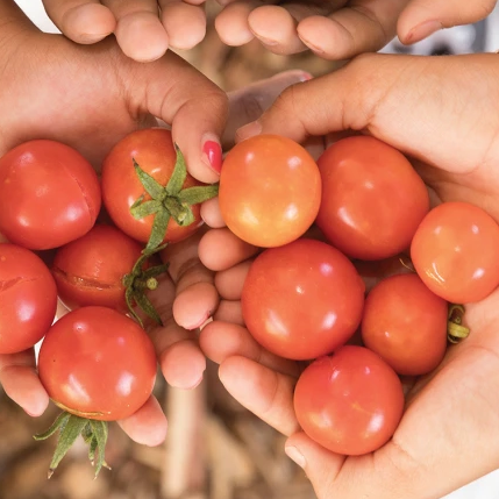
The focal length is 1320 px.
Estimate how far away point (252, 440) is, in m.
0.668
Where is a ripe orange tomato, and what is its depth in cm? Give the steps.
Location: (369, 198)
Opposite edges: (350, 137), (386, 257)
Span in the image = √((386 - 350)² + (257 - 137)²) = 125 px
True span ≈ 4.3 cm
Depth = focal length · true span / span in the image = 1320 · 4.3 / 125 = 45.4 cm
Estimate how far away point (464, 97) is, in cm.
45.5
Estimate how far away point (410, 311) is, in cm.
44.2
